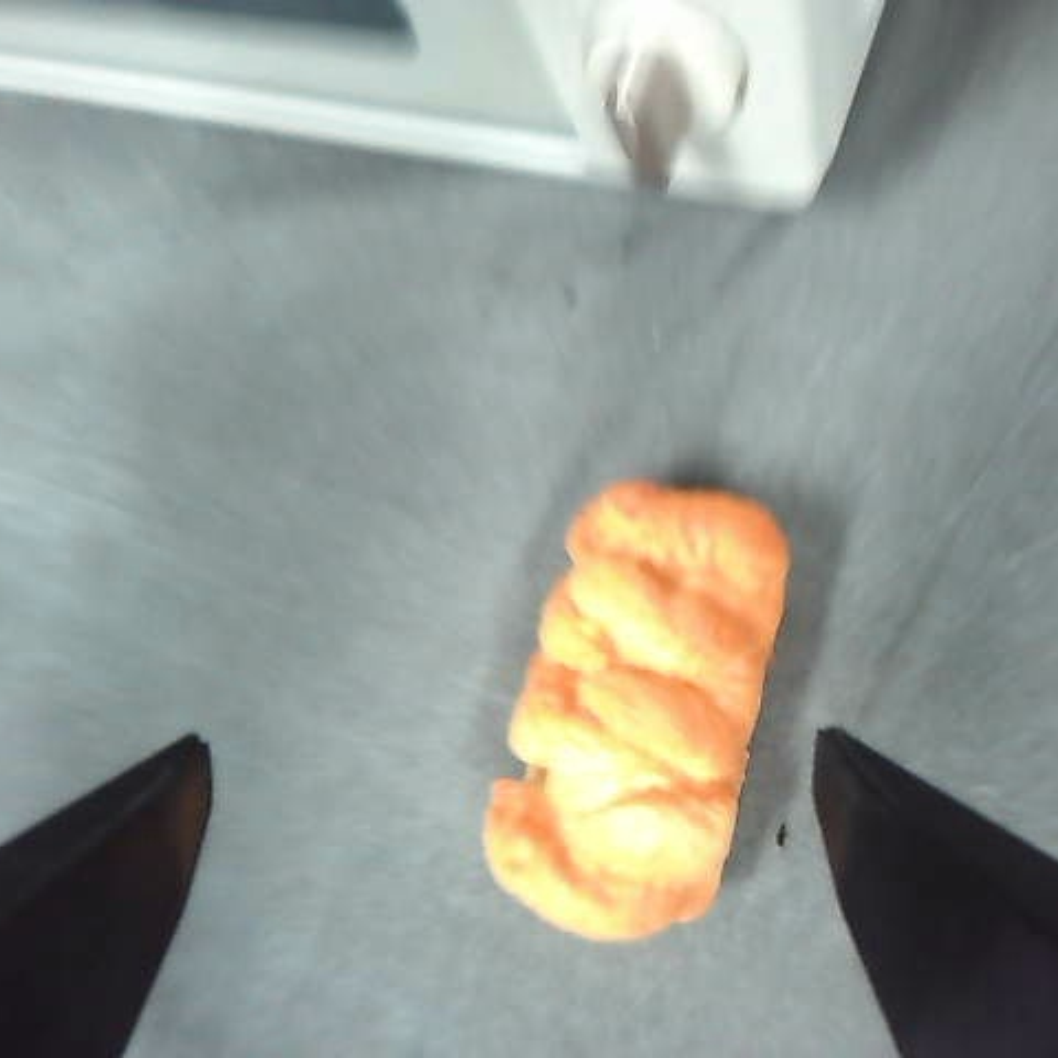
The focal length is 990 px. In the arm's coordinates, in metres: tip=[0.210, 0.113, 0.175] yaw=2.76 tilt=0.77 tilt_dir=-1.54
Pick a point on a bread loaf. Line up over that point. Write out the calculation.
Bread loaf: pixel (642, 702)
Going straight down, the gripper lands at: (689, 805)
Gap right in the picture ≈ -0.009 m
Gap up in the picture ≈ 0.022 m
Picture right, in the arm's axes = (cos(yaw), sin(yaw)) = (cos(2.76), sin(2.76)) = (-0.928, 0.372)
Picture up, in the arm's axes = (-sin(yaw), cos(yaw)) = (-0.372, -0.928)
Move = gap right * picture right + gap up * picture up = -0.009 * (-0.928, 0.372) + 0.022 * (-0.372, -0.928) = (0.000, -0.024) m
Goal = tip + move = (0.210, 0.113) + (0.000, -0.024) = (0.210, 0.089) m
Distance to move = sqrt(0.000^2 + (-0.024)^2) = 0.024 m
Lined up before moving (within 0.02 m)? 0.024 >= 0.02, so no
